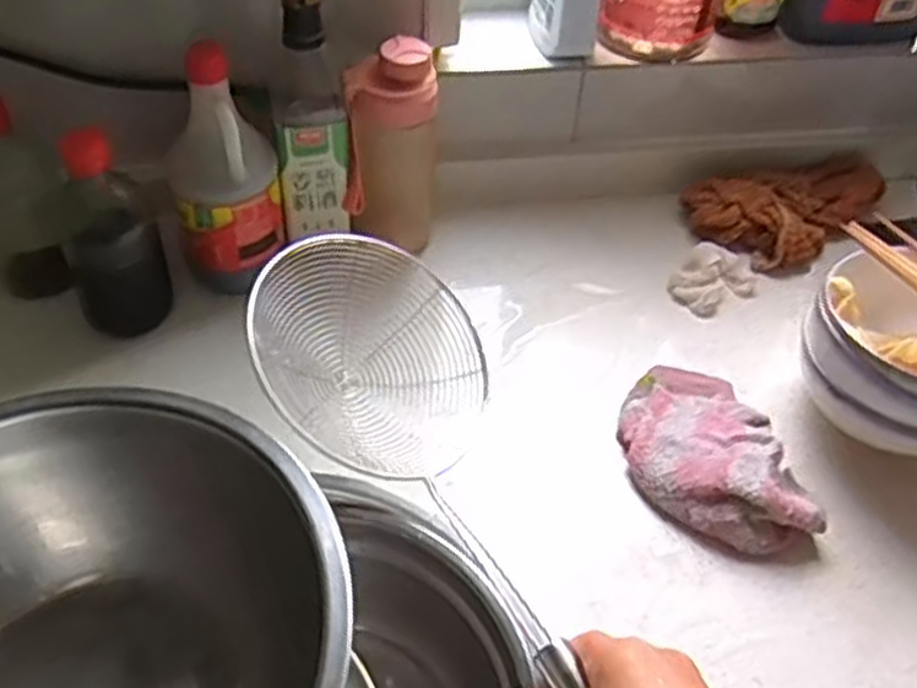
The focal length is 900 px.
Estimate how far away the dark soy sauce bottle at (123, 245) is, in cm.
70.5
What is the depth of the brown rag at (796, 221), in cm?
87.0
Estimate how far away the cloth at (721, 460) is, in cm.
66.6
